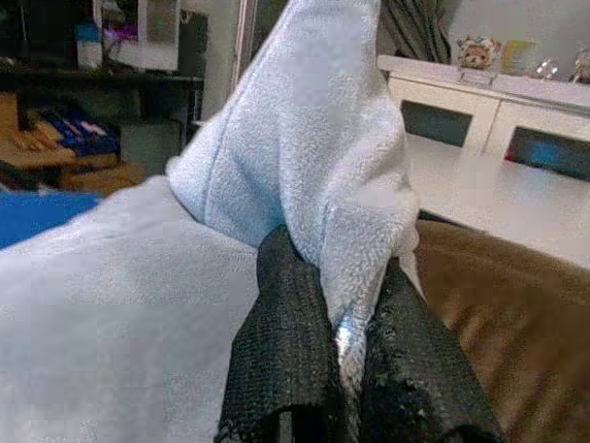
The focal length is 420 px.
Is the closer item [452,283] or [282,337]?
[282,337]

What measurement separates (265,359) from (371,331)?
1.7 cm

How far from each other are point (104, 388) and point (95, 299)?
2.1cm

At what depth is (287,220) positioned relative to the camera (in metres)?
0.088

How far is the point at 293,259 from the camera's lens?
7.9 centimetres

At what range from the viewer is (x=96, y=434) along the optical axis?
8.3cm

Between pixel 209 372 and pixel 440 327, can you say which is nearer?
pixel 440 327

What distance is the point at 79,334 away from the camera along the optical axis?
93 mm

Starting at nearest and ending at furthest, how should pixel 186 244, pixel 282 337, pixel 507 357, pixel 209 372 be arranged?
1. pixel 282 337
2. pixel 209 372
3. pixel 186 244
4. pixel 507 357

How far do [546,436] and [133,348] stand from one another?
1.606ft

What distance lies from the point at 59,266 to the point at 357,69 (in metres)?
0.088

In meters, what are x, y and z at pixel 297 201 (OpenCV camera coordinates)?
(0.000, -0.004, 0.086)

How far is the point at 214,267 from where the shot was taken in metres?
0.108

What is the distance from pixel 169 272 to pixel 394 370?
66 millimetres

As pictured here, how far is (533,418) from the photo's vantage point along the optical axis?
1.456ft

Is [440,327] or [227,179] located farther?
[227,179]

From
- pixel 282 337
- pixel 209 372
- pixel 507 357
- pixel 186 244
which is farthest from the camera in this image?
pixel 507 357

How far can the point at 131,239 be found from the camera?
11.0 centimetres

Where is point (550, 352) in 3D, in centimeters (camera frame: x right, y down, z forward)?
(28.0, 14.4, 45.9)

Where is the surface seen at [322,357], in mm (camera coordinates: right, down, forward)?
(4, 19, 59)

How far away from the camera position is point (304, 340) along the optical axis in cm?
6.1

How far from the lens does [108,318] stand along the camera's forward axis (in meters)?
0.096

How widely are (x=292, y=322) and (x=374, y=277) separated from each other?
16mm
